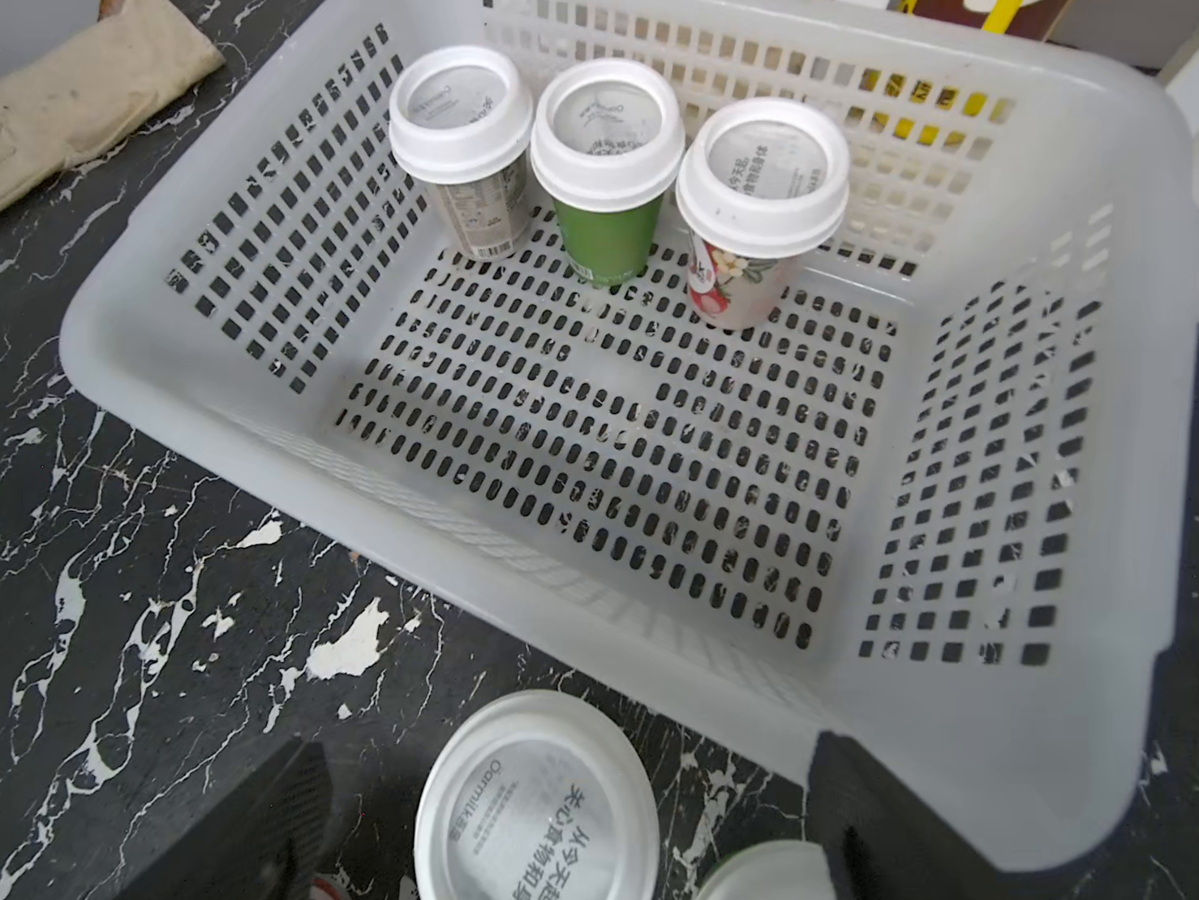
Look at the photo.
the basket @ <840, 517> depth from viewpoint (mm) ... 249
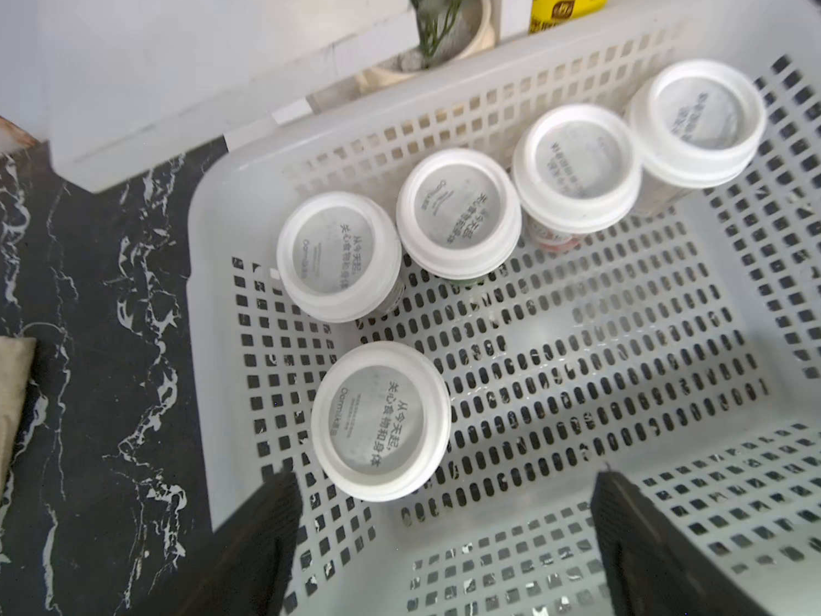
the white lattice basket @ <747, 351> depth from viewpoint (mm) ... 246
